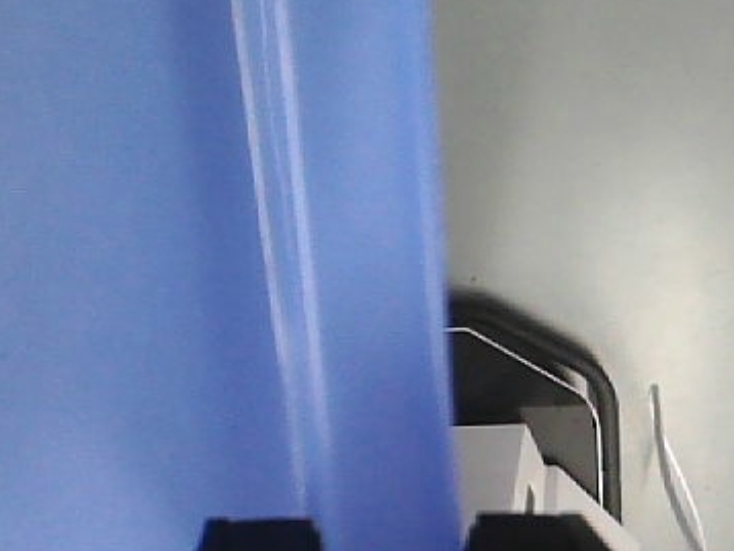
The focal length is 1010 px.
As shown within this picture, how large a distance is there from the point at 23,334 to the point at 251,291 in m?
0.037

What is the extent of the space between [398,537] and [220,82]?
0.089 metres

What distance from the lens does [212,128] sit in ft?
0.552

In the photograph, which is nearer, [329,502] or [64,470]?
[329,502]

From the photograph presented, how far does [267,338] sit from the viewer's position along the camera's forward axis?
0.175m

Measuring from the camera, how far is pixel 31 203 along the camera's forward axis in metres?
0.152

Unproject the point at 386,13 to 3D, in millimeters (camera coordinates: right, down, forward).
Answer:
(2, -29, 115)

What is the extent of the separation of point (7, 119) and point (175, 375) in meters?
0.046

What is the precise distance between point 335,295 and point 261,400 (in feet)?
0.216

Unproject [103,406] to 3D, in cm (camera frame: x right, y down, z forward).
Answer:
(-4.0, 2.0, 15.5)

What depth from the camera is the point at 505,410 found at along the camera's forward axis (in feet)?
3.966

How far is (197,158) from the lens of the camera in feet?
0.542

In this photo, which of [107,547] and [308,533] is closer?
[308,533]

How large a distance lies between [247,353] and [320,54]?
75 mm

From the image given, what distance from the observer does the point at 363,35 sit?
4.56 inches

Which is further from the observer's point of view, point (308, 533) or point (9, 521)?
point (9, 521)

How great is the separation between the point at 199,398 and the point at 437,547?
69 millimetres

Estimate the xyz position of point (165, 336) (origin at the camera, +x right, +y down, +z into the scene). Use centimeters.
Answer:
(-3.2, 1.0, 16.2)

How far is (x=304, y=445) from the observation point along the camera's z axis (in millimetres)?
138

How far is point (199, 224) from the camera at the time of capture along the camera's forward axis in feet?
0.548

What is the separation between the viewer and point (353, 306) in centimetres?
11.4
